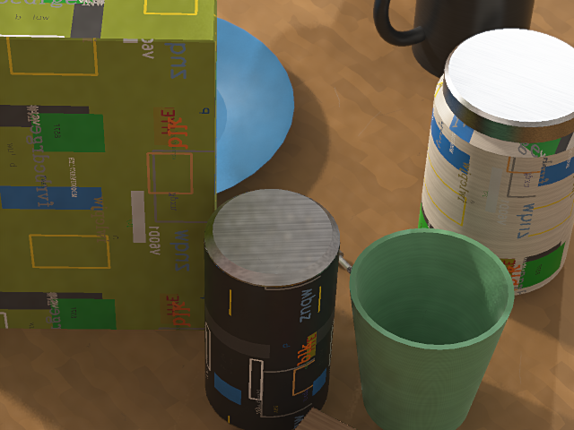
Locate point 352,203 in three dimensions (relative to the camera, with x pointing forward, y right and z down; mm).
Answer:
(973, 40, -7)

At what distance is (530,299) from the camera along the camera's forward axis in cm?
92.2

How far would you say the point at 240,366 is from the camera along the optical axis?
2.655 ft

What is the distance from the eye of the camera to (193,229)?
84.1cm

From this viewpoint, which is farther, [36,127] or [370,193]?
[370,193]

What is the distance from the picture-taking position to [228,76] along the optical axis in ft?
3.416

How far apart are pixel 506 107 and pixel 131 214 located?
0.201 metres

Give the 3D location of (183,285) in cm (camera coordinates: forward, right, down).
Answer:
(87.1, -5.6, 3.8)

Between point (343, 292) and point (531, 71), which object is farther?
point (343, 292)

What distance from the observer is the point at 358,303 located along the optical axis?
2.617 feet

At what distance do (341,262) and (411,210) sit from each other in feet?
0.217

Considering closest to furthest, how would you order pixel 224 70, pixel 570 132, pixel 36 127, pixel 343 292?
pixel 36 127 → pixel 570 132 → pixel 343 292 → pixel 224 70

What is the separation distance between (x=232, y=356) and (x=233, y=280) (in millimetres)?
56

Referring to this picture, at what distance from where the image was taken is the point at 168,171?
81.2 centimetres

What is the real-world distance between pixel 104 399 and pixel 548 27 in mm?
429

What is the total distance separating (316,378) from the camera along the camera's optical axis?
82.8 cm

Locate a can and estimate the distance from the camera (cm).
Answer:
(269,308), 77.4 cm

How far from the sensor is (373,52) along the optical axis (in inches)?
42.38
